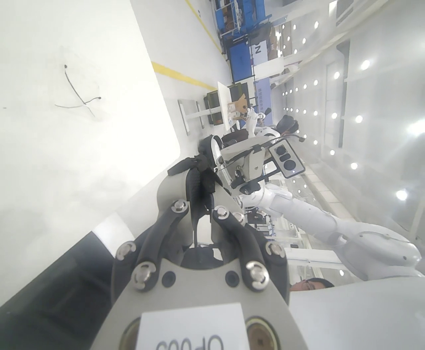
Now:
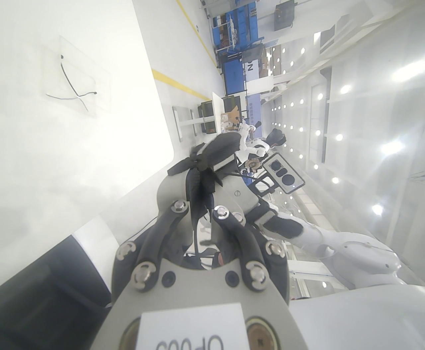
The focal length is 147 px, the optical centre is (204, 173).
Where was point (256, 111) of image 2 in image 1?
[266, 97]
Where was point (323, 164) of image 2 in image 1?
[341, 149]
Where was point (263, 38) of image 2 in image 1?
[270, 16]
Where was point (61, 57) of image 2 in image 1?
[65, 66]
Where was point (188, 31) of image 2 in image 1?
[190, 18]
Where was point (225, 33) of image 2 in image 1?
[229, 15]
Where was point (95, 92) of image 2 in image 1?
[99, 97]
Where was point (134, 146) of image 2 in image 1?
[140, 146]
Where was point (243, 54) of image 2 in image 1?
[250, 36]
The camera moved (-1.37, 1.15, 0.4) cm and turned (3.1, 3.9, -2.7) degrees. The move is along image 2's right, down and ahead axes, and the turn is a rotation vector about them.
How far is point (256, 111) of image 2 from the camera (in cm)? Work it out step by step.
Same point in image 1: (266, 97)
Lens distortion: small
Corrected for the turn = (266, 97) rotated by (-3.1, -3.9, 2.7) degrees = (256, 111)
Parallax in x = 256 − 256 = 0 px, too small to triangulate
Depth by eye ≈ 596.0 cm
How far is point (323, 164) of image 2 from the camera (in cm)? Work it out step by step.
Same point in image 1: (341, 149)
Lens distortion: small
Corrected for the turn = (341, 149) rotated by (-3.1, -3.9, 2.7) degrees = (323, 164)
Parallax in x = 323 − 323 = 0 px, too small to triangulate
Depth by eye ≈ 517.1 cm
